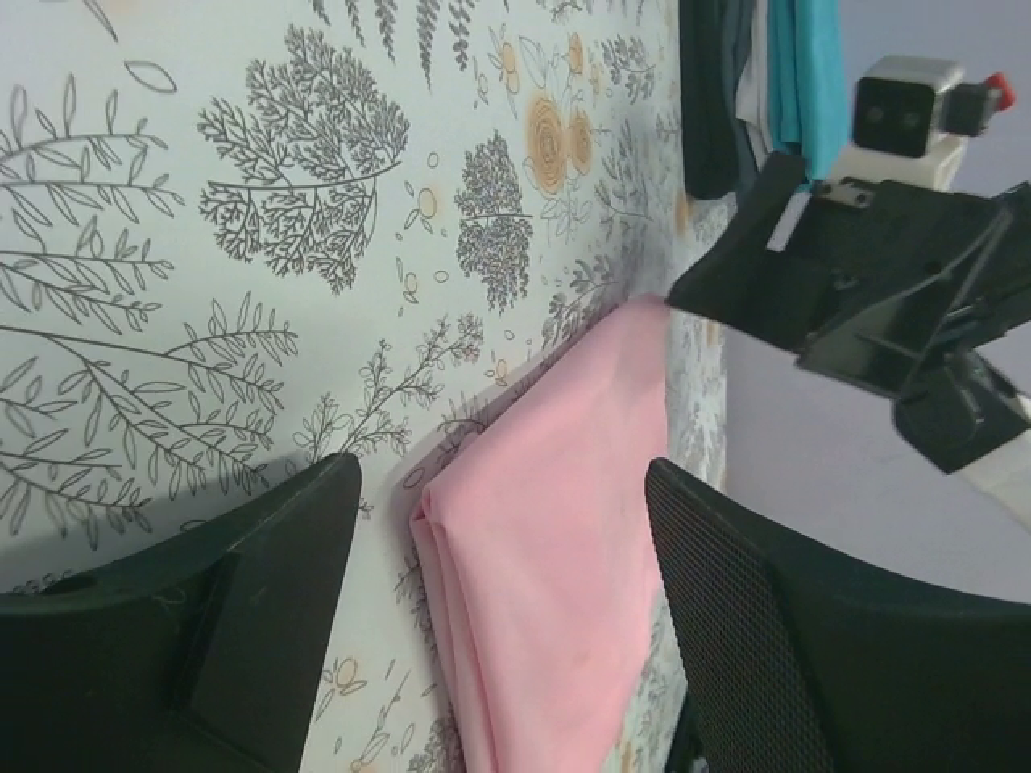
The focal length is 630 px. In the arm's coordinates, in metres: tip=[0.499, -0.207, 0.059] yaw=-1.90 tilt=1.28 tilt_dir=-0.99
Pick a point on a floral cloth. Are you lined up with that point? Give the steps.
Floral cloth: pixel (306, 229)
Where the gripper would land if lowered straight down: (356, 458)
Gap right in the picture ≈ -0.020 m
Gap up in the picture ≈ 0.056 m
Picture right, in the arm's axes = (cos(yaw), sin(yaw)) = (cos(-1.90), sin(-1.90)) = (-0.323, -0.946)
Picture up, in the arm's axes = (-sin(yaw), cos(yaw)) = (0.946, -0.323)
Move = gap right × picture right + gap up × picture up = -0.020 × (-0.323, -0.946) + 0.056 × (0.946, -0.323) = (0.059, 0.001) m
Target = tip + move = (0.499, -0.207) + (0.059, 0.001) = (0.558, -0.206) m
Length of the move = √(0.059² + 0.001²) = 0.059 m
Lined up (within 0.02 m)? 0.059 ≥ 0.02, so no
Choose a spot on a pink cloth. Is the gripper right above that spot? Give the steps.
Pink cloth: pixel (532, 532)
Where the gripper would land if lowered straight down: (356, 458)
Gap right in the picture ≈ 0.070 m
Gap up in the picture ≈ -0.033 m
Picture right, in the arm's axes = (cos(yaw), sin(yaw)) = (cos(-1.90), sin(-1.90)) = (-0.323, -0.946)
Picture up, in the arm's axes = (-sin(yaw), cos(yaw)) = (0.946, -0.323)
Move = gap right × picture right + gap up × picture up = 0.070 × (-0.323, -0.946) + (-0.033) × (0.946, -0.323) = (-0.054, -0.056) m
Target = tip + move = (0.499, -0.207) + (-0.054, -0.056) = (0.445, -0.263) m
Length of the move = √((-0.054)² + (-0.056)²) = 0.078 m
Lined up (within 0.02 m)? 0.078 ≥ 0.02, so no
